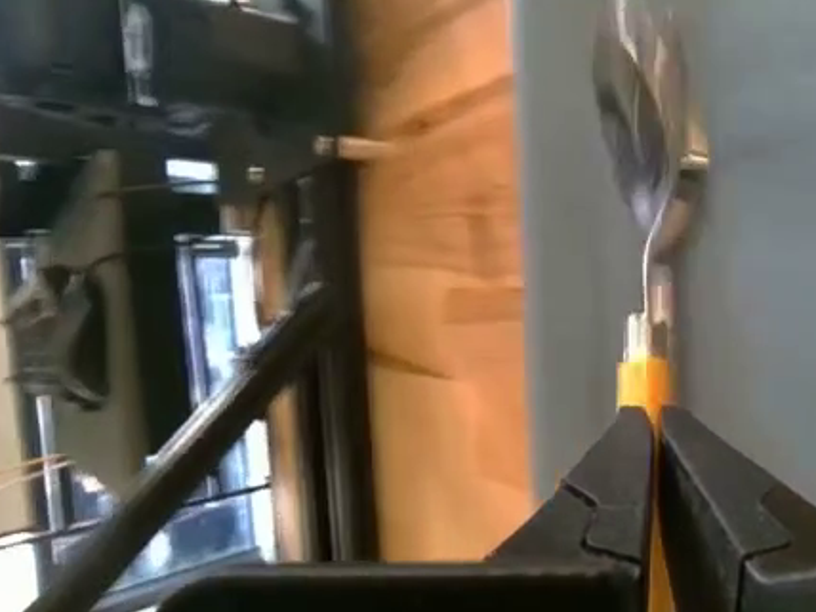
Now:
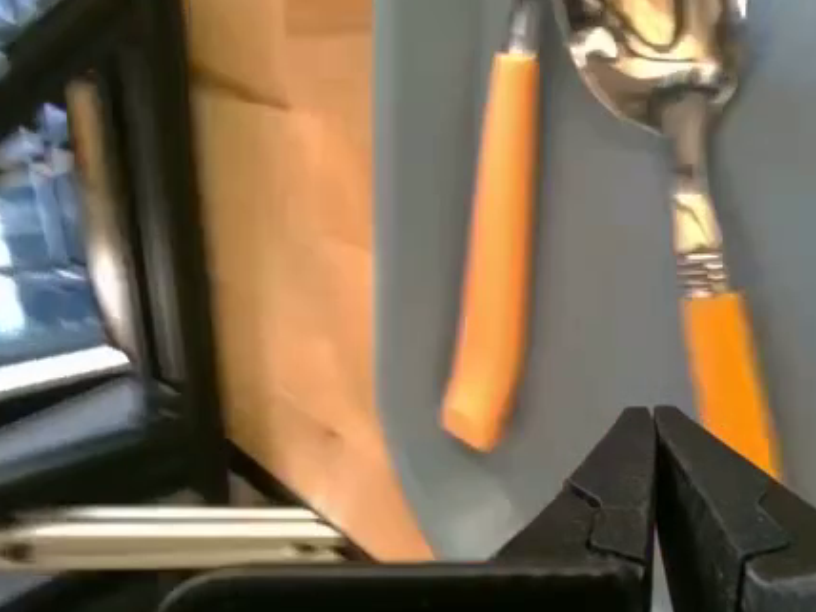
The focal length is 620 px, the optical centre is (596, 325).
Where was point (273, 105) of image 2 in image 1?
[437, 376]
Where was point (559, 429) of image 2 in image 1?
out of view
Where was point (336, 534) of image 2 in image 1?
out of view
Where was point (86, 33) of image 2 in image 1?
[302, 339]
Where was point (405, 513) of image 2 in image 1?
out of view
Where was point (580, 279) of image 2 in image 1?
hidden
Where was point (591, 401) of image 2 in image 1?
out of view
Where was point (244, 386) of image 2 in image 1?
hidden
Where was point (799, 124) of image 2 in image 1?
out of view
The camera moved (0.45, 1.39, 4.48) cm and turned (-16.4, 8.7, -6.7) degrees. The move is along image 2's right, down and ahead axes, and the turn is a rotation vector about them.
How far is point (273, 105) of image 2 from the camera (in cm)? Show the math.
Same point in image 1: (437, 376)
Lens distortion: small
Without the rotation = (437, 376) rotated by (16.4, -8.7, 6.7) degrees = (332, 168)
Shift in y = 168 - 105 = 63 px
Pixels from centre = 168 - 325 = -157 px
Depth = (focal length · move down - pixels from centre · move ahead) / shift = (620 · 1.39 - (-157) · 4.48) / 63 = (861.8 - (-703.36)) / 63 = 1565.16 / 63 = 24.8 cm
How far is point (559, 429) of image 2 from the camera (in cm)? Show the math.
Same point in image 1: out of view, so can't triangulate
Depth ≈ 18.6 cm
